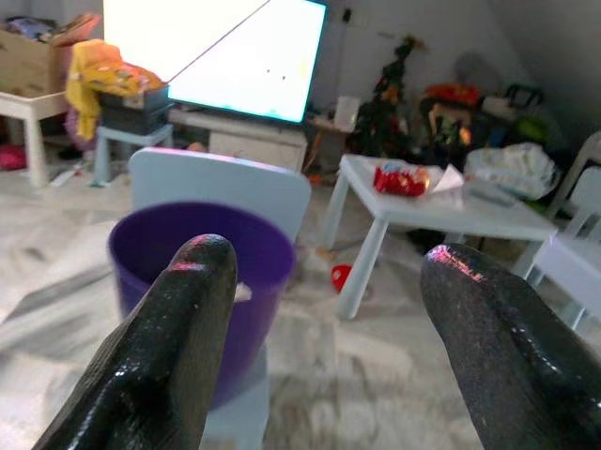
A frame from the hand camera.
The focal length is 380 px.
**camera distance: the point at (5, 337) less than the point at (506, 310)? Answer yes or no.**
no

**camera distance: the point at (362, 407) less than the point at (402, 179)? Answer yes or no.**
yes

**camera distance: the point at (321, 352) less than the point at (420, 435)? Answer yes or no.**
no

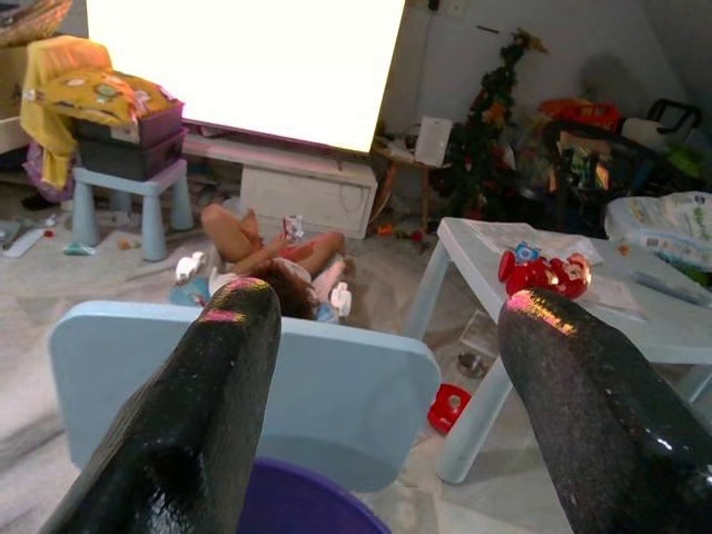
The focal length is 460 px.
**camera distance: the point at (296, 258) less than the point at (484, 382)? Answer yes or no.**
no

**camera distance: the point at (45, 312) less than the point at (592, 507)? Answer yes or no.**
no

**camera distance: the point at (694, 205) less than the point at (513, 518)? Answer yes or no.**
no

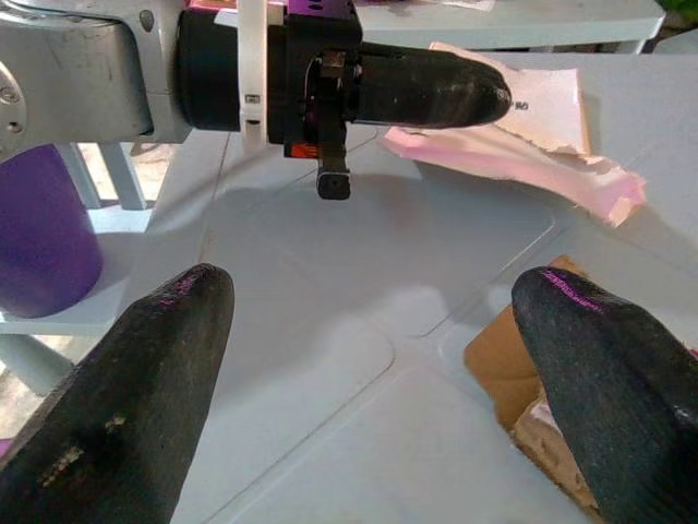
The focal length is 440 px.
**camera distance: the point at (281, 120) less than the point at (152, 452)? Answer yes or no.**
no

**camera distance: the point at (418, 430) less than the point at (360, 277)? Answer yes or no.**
yes

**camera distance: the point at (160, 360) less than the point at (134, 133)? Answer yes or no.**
yes

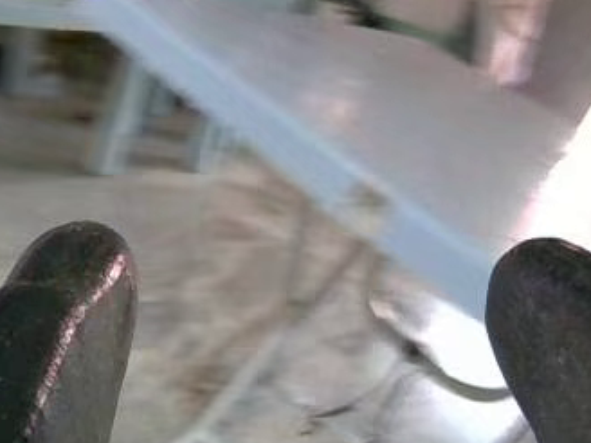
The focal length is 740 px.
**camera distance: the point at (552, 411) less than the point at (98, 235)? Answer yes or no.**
yes

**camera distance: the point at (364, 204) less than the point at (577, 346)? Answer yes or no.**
no

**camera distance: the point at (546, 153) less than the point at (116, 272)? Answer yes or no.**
no

